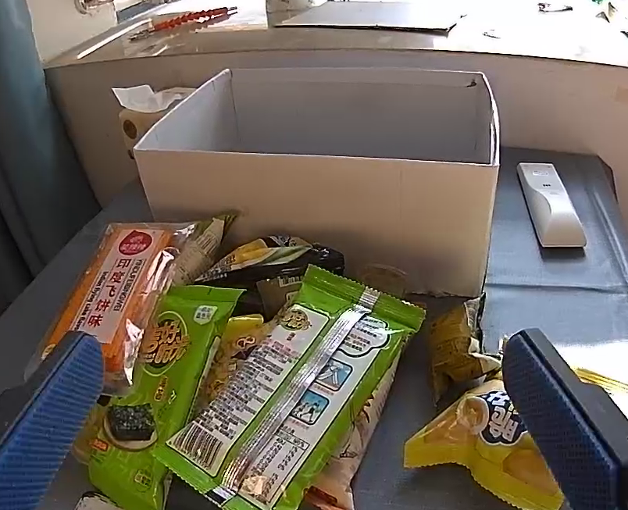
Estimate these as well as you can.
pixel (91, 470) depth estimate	0.259 metres
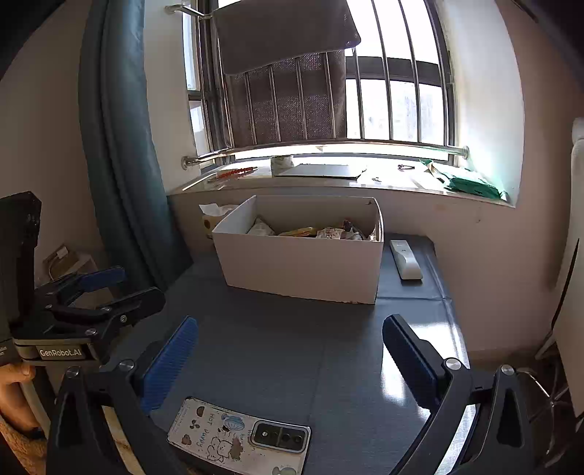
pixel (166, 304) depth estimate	0.401 metres
